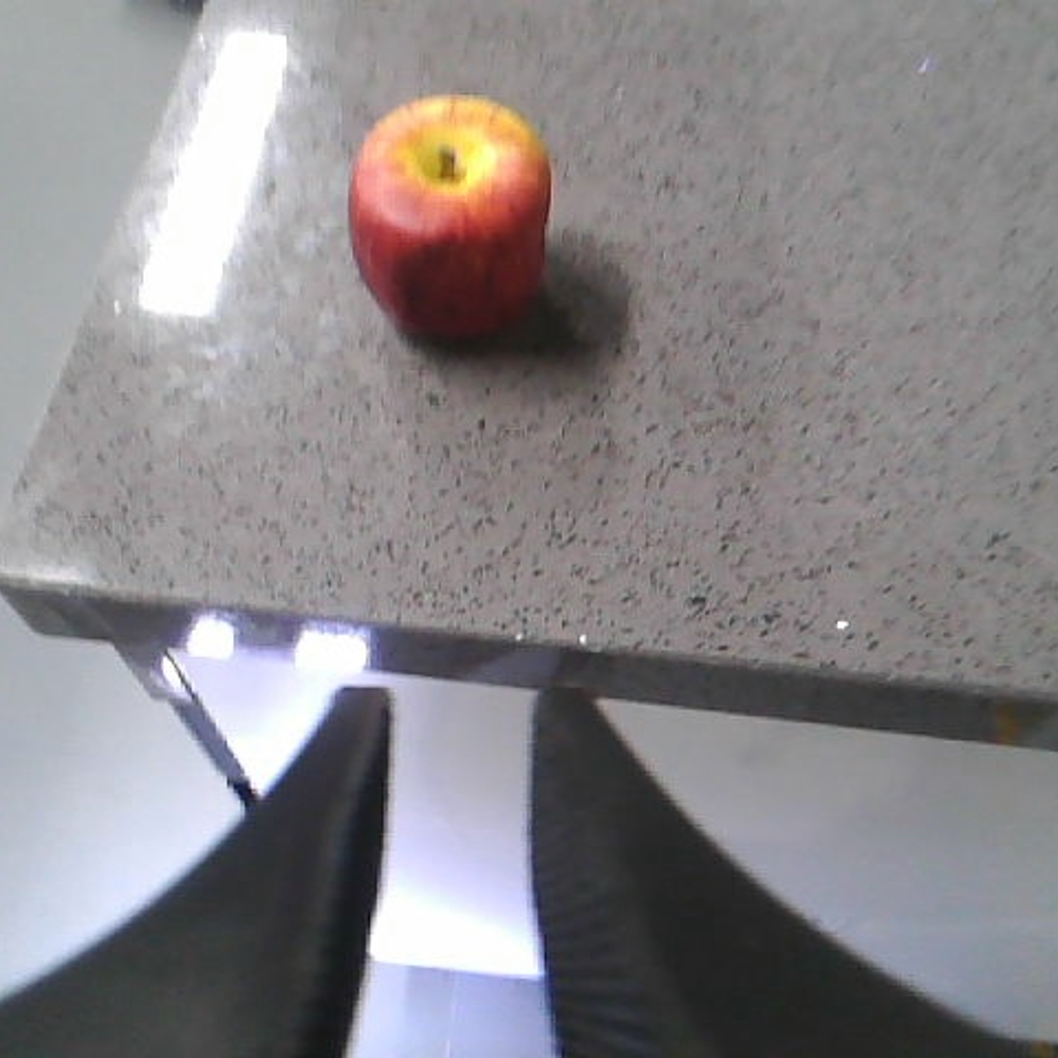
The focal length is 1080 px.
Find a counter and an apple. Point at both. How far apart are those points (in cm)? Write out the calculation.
Counter: pixel (821, 441), depth ≈ 34.8 cm
Apple: pixel (450, 210), depth ≈ 32.0 cm
Offset across the image ≈ 13.6 cm
Depth offset = 34.8 − 32.0 = 2.8 cm
Total distance = √(offset across the image² + depth offset²) = √(13.6² + 2.8²) = 13.9 cm
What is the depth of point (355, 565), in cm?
33.0
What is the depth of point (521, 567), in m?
0.327
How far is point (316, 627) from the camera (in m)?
0.328
